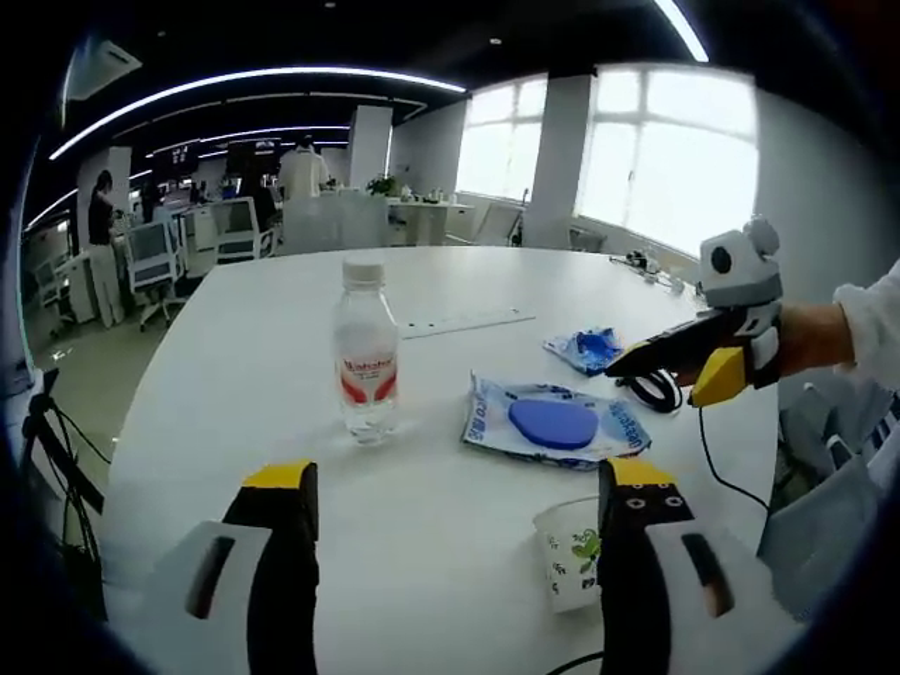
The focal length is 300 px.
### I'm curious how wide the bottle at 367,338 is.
approximately 4.8 centimeters

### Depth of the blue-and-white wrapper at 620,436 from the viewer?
approximately 28.6 centimeters

